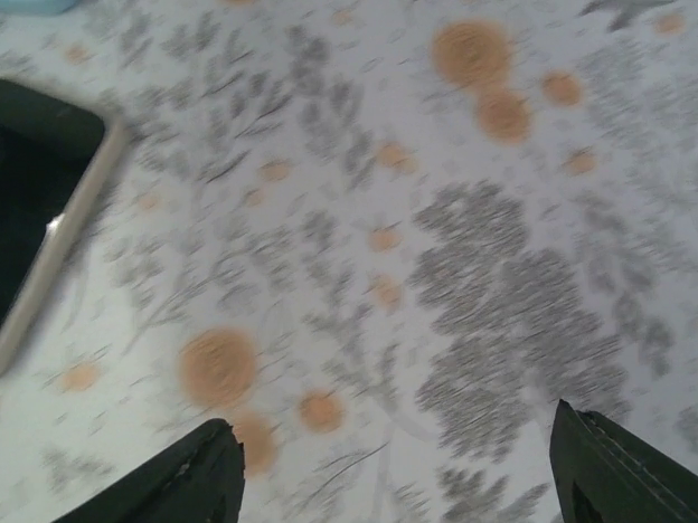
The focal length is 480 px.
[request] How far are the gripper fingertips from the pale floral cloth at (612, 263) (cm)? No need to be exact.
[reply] Distance from the fingertips to the pale floral cloth at (612, 263): 20 cm.
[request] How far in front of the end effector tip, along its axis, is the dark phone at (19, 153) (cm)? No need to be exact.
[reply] The axial distance from the jaws to the dark phone at (19, 153) is 17 cm.
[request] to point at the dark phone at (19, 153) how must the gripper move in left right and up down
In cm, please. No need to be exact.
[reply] Aligning the claw with the dark phone at (19, 153) in the end effector's frame takes 20 cm left and 2 cm up.
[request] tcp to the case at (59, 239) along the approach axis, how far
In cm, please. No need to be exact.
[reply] The remaining forward travel before the fingers are even with the case at (59, 239) is 14 cm.
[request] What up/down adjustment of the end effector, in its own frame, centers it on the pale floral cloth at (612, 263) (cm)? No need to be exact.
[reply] The gripper's vertical error to the pale floral cloth at (612, 263), expressed in its own frame, is 3 cm down.
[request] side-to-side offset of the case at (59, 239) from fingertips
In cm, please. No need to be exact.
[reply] Measured left/right from the fingertips, the case at (59, 239) sits 17 cm left.
